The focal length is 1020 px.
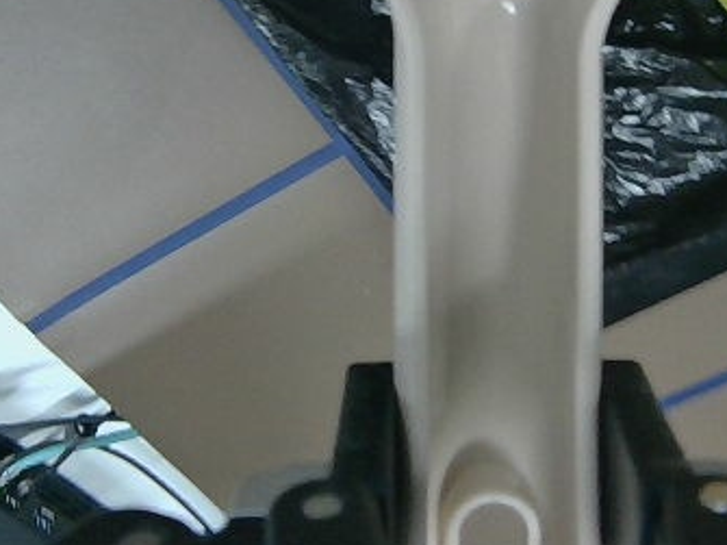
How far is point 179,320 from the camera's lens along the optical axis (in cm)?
60.1

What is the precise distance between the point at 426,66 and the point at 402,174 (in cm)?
1.7

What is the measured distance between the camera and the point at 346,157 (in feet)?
1.711

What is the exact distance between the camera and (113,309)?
603 mm

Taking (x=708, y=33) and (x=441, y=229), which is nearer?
(x=441, y=229)

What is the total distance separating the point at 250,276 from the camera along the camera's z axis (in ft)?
1.890

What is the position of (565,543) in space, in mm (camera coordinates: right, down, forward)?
(29, 39, 149)

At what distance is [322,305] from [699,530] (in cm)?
47.8

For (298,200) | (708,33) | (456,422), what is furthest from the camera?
(298,200)

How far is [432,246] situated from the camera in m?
0.150

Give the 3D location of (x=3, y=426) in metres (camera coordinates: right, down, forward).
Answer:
(-0.257, 0.109, 0.758)

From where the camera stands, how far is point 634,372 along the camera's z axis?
0.151 meters

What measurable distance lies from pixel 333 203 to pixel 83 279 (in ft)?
0.517

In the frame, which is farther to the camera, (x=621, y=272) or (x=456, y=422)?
(x=621, y=272)

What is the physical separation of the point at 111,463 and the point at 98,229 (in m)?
0.263

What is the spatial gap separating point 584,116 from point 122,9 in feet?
1.270

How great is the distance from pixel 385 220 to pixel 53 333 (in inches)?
8.56

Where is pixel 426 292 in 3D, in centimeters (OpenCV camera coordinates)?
(0.9, 0.3, 14.9)

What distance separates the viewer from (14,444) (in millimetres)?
756

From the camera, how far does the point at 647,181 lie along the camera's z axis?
41.9 cm

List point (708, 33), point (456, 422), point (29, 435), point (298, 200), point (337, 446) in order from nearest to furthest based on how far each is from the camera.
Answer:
point (337, 446)
point (456, 422)
point (708, 33)
point (298, 200)
point (29, 435)

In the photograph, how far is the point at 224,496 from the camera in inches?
26.96

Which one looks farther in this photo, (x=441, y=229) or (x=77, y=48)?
(x=77, y=48)
